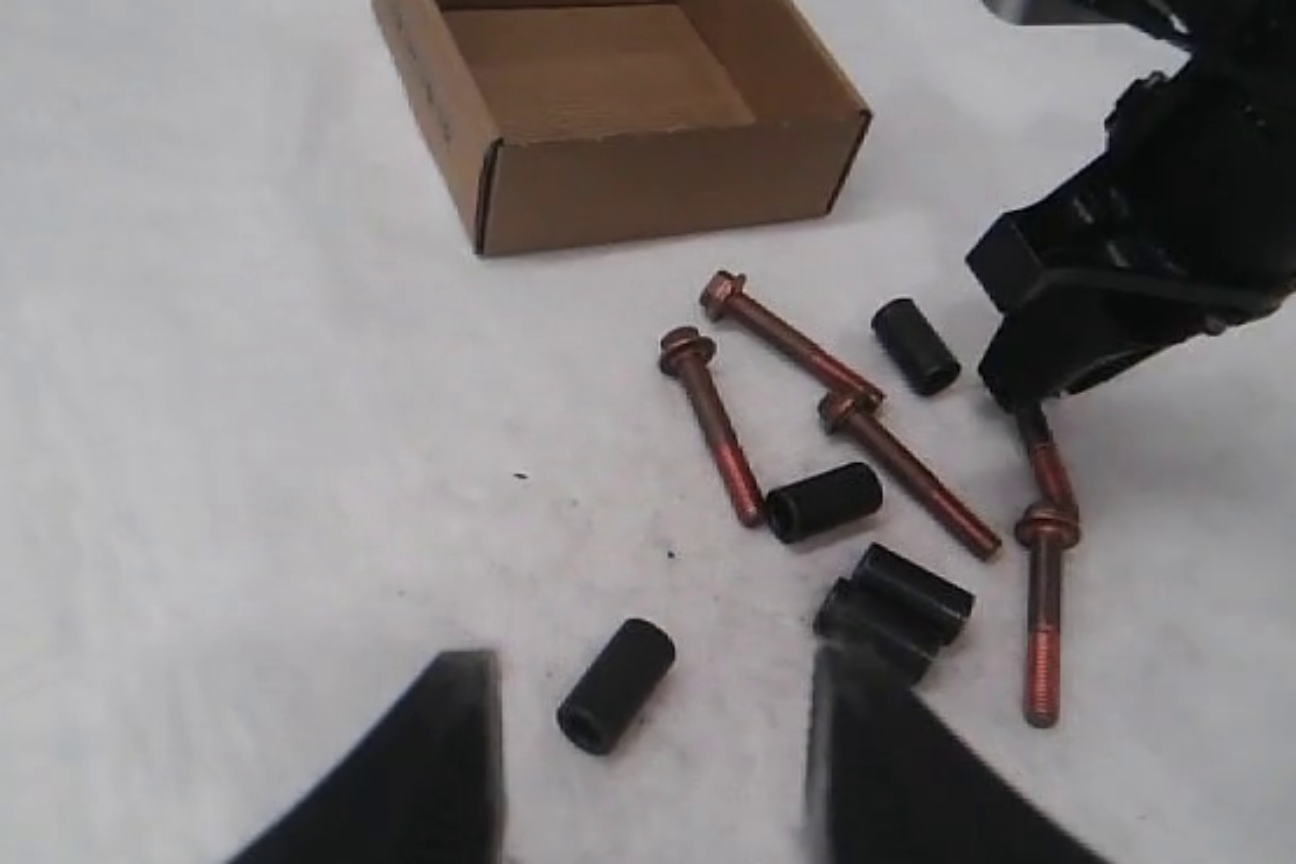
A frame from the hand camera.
[INFO] the lone sleeve at (615,685) est. width (cm): 1.8
[INFO] the lone sleeve at (615,685) camera distance (cm): 30.1
[INFO] the lone sleeve at (615,685) measured length (cm): 3.8
